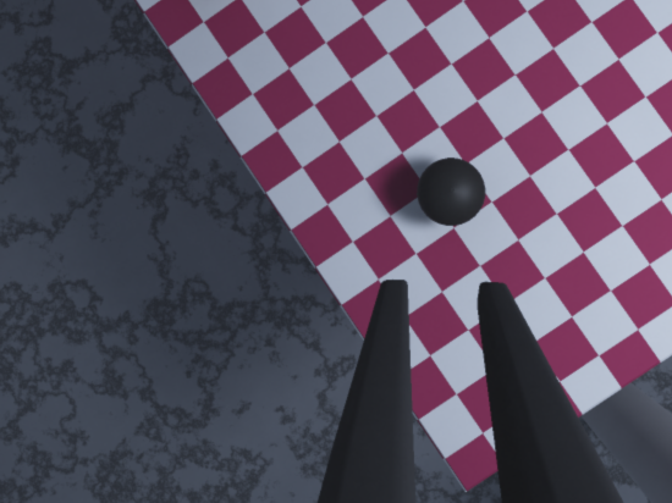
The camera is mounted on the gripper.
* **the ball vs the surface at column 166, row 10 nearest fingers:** The ball
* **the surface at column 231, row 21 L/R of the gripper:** Left
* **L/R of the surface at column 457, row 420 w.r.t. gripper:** Right
